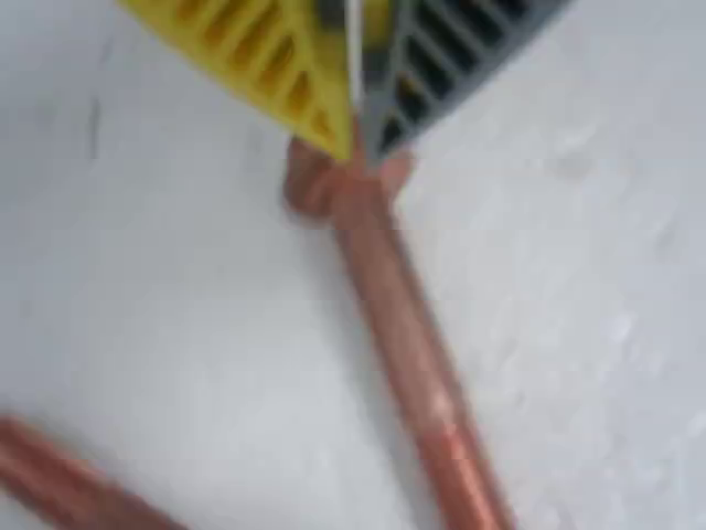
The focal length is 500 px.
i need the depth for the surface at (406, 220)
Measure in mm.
176 millimetres
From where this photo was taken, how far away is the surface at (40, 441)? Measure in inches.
6.4 inches
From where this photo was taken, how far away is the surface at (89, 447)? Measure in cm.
16.9 centimetres
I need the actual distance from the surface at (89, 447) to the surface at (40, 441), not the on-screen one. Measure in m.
0.015 metres
